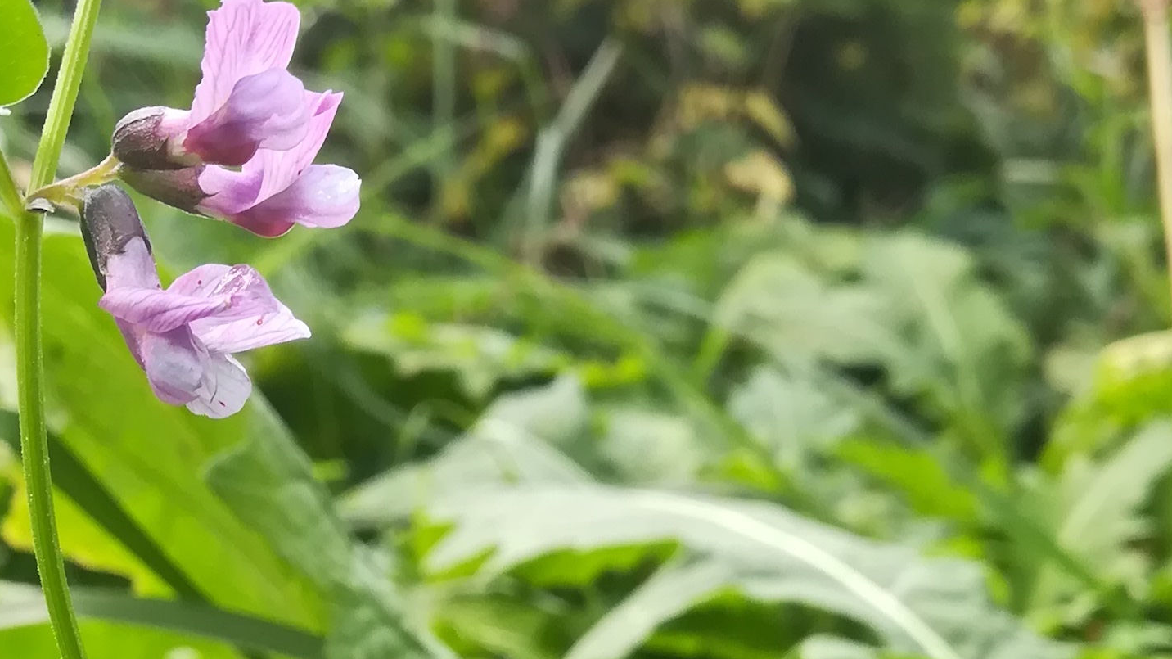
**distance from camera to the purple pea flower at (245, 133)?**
around 12.7 cm

